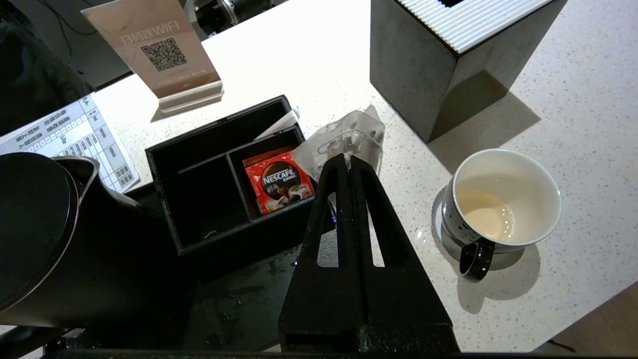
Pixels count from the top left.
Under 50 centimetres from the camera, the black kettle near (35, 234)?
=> Yes
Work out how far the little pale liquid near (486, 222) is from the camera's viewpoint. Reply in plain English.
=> I'd estimate 35.7 centimetres.
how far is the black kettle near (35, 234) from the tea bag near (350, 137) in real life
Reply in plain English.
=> Straight line: 22.2 centimetres.
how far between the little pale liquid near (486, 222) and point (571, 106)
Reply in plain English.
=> 21.7 centimetres or so.
